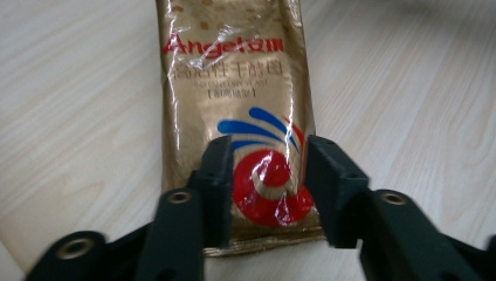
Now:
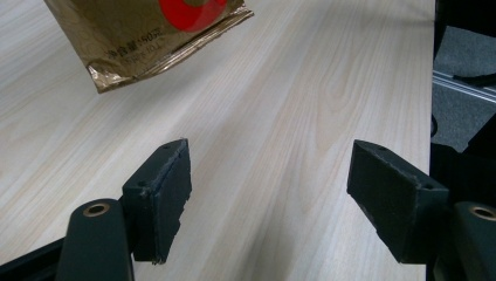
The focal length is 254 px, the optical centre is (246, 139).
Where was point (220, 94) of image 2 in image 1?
[328, 124]
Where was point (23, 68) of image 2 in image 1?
[126, 66]
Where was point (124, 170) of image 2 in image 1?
hidden
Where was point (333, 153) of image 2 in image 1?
[466, 225]
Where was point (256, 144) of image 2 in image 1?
hidden
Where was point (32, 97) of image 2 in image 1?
[132, 101]
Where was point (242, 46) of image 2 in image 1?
[354, 64]
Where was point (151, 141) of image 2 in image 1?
hidden
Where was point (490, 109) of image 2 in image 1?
out of view
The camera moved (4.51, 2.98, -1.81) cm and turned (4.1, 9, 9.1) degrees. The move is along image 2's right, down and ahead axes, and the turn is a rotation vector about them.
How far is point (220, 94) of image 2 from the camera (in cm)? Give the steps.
Match in image 1: (328, 124)
Lens distortion: small
Corrected for the turn = (328, 124) rotated by (-4.1, -9, -9.1) degrees = (284, 133)
Shift in x = 284 - 220 = 64 px
Pixels from centre = 284 - 246 = 38 px
Depth = (focal length · move right - pixels from centre · move ahead) / shift = (254 · 4.51 - 38 · (-1.81)) / 64 = (1145.54 - (-68.78)) / 64 = 1214.32 / 64 = 19.0 cm
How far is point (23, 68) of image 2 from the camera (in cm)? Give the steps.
Match in image 1: (126, 66)
Lens distortion: small
Corrected for the turn = (126, 66) rotated by (-4.1, -9, -9.1) degrees = (66, 104)
Shift in x = 66 - 23 = 43 px
Pixels from centre = 66 - 246 = -180 px
Depth = (focal length · move right - pixels from centre · move ahead) / shift = (254 · 4.51 - (-180) · (-1.81)) / 43 = (1145.54 - 325.8) / 43 = 819.74 / 43 = 19.1 cm
